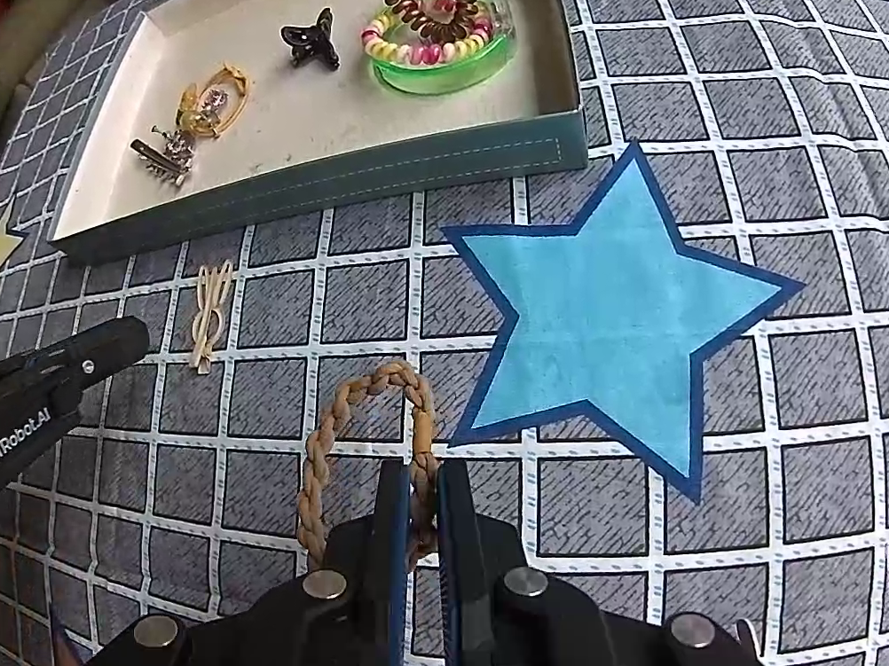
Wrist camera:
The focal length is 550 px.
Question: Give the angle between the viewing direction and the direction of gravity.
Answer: 24°

